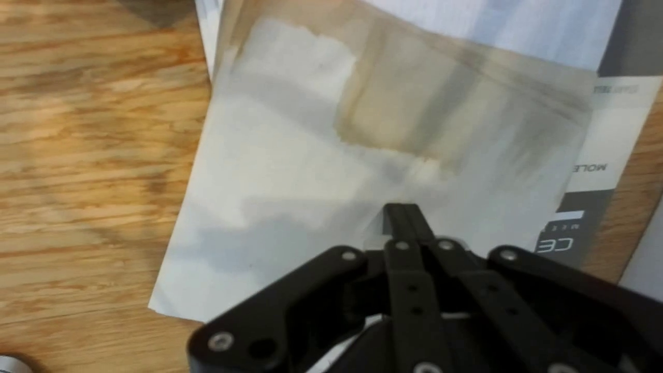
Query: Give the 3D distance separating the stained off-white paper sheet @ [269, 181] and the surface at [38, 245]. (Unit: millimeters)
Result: 94 mm
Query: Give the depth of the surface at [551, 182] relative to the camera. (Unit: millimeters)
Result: 188 mm
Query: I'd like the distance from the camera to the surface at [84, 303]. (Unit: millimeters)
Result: 170 mm
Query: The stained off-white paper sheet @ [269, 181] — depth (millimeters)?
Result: 157 mm
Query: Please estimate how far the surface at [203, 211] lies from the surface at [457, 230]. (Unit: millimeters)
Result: 121 mm
